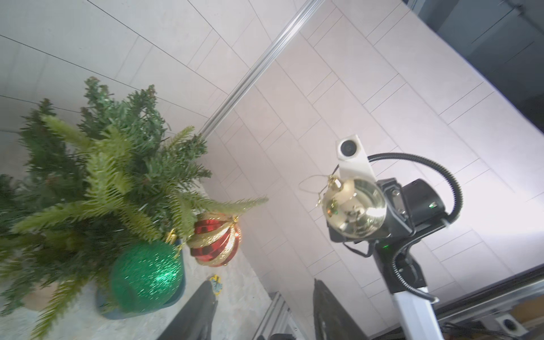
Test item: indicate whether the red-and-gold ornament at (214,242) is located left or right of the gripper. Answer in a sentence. From the hand's current position, the red-and-gold ornament at (214,242) is to the left.
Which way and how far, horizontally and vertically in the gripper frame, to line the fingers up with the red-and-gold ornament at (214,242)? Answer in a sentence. The alignment correction needed for the red-and-gold ornament at (214,242) in the gripper's frame is 2.2in to the left and 2.7in down.
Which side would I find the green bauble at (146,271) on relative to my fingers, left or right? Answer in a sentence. To line up with the green bauble at (146,271), the gripper must shift left.
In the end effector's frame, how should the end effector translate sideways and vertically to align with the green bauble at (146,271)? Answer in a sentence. To center the green bauble at (146,271) on the tool axis, the gripper moves 3.7in to the left and 1.7in down.
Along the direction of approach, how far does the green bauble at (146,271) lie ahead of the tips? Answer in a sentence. The remaining forward travel before the fingers are even with the green bauble at (146,271) is 1.6in.
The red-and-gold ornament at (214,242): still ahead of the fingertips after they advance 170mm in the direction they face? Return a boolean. false
